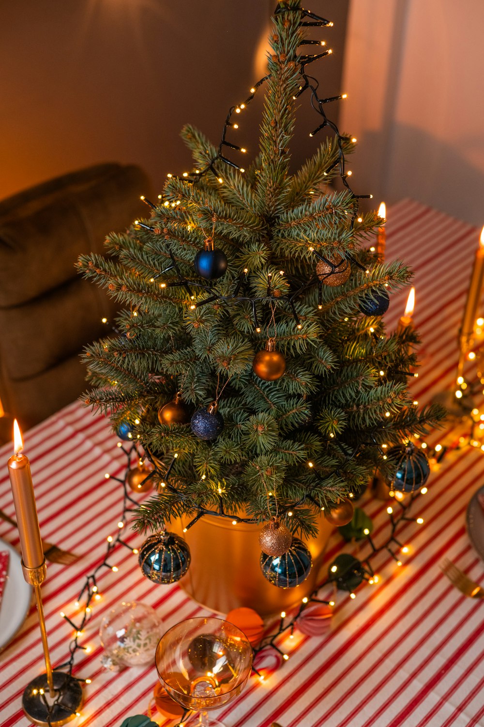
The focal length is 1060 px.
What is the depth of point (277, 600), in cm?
114.3
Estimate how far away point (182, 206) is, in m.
1.013
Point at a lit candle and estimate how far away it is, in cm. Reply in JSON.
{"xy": [25, 504], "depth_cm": 92.8}
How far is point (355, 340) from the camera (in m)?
1.096
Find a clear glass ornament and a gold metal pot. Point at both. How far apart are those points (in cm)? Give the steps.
Clear glass ornament: pixel (130, 635), depth ≈ 110.7 cm
Gold metal pot: pixel (239, 567), depth ≈ 109.7 cm
Difference in the image plane ≈ 13.6 cm
Depth difference = 110.7 - 109.7 = 1.0 cm
Straight-line distance = √(difference in the image plane² + depth difference²) = √(13.6² + 1.0²) = 13.6 cm
